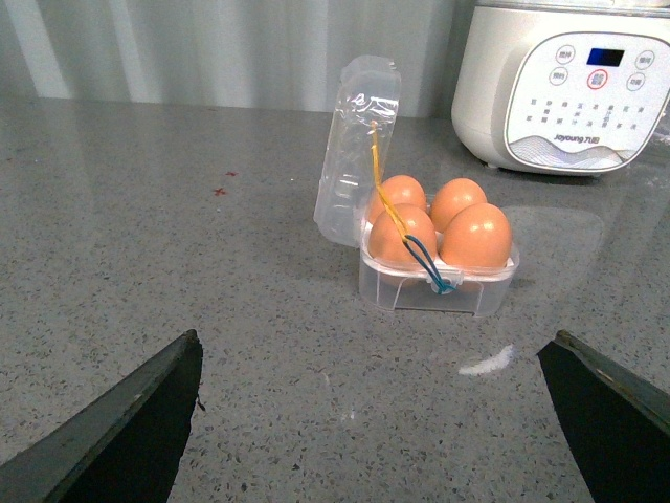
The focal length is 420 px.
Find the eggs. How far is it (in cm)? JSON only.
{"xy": [476, 236], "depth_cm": 24.4}
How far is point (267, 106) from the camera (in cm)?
70.5
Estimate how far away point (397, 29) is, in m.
0.641
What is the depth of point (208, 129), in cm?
59.1
